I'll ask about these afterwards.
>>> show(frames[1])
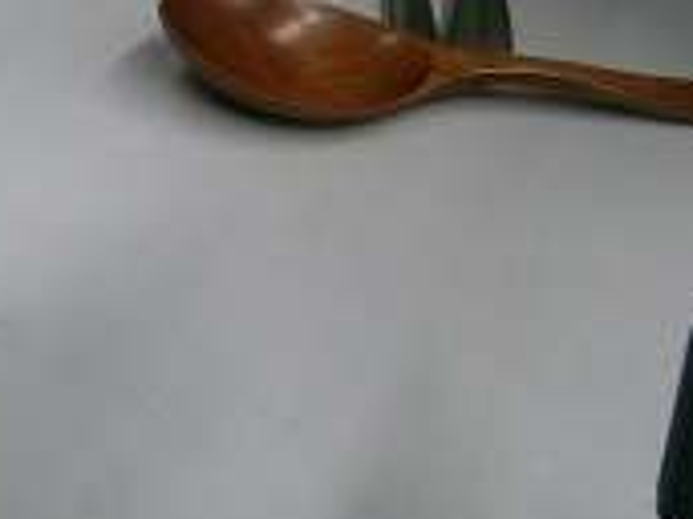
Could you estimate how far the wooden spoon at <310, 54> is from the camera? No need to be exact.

About 20cm

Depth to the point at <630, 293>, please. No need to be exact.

About 20cm

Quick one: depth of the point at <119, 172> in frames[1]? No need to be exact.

About 18cm

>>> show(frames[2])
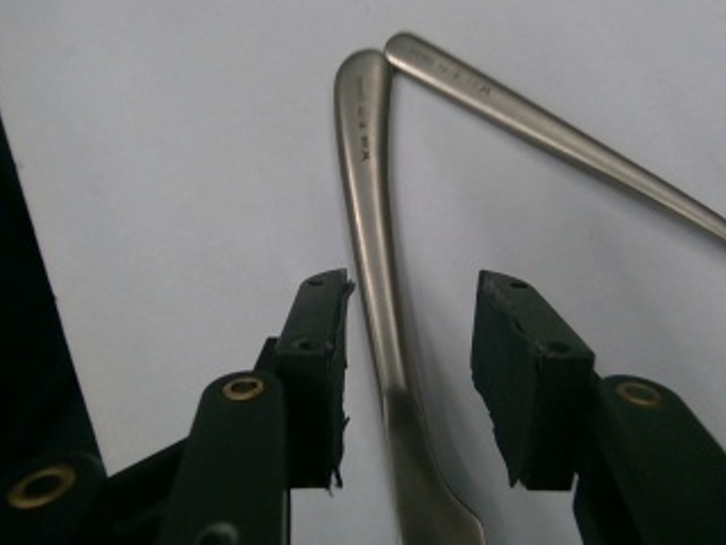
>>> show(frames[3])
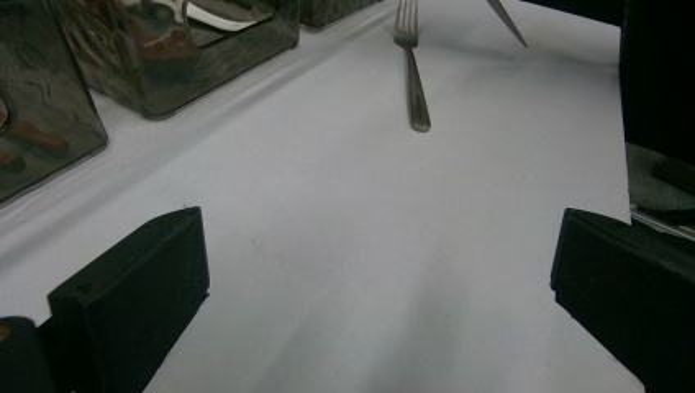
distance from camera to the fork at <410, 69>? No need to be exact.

About 29cm

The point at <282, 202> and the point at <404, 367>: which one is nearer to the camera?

The point at <404, 367>

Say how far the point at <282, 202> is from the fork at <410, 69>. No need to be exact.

About 18cm

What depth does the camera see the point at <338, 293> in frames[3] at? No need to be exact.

About 15cm

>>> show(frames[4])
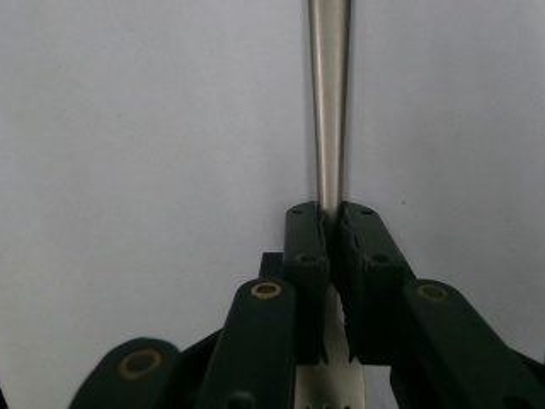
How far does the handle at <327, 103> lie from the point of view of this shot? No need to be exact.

About 10cm

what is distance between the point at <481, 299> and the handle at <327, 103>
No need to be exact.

About 7cm

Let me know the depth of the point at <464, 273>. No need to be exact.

About 11cm

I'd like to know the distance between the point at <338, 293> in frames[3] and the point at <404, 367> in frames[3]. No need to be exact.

About 4cm

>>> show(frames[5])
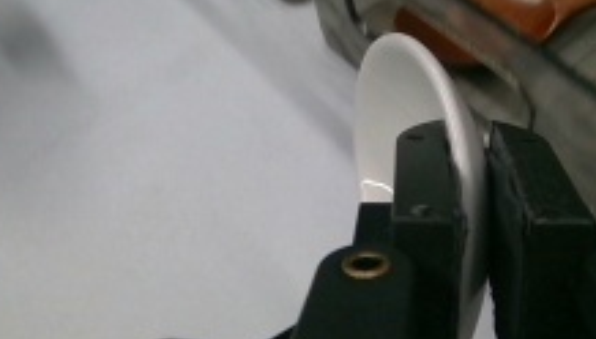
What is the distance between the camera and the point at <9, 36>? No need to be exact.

About 31cm

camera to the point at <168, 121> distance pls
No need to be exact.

About 25cm

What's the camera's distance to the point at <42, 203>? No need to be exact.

About 25cm

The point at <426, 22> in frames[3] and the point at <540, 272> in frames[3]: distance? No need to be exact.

About 30cm

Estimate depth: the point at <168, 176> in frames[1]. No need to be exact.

About 19cm

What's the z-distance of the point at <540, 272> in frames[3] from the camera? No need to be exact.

About 17cm

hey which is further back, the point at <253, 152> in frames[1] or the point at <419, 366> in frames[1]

The point at <253, 152> in frames[1]

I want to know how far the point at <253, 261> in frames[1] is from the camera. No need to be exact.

About 18cm

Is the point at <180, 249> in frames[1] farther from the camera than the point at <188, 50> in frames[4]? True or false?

True

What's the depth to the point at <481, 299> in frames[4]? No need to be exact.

About 11cm

